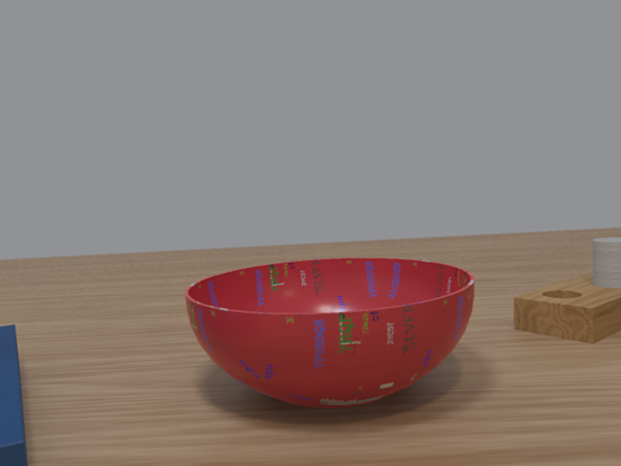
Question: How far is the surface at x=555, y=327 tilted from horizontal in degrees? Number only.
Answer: 90

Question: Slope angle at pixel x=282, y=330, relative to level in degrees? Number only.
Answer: 87

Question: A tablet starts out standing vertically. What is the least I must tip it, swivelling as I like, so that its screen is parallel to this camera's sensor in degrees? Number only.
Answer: 6

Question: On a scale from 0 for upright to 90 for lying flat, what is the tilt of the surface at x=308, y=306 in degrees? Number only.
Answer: 31

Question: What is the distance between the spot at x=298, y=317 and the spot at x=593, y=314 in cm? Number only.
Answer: 22

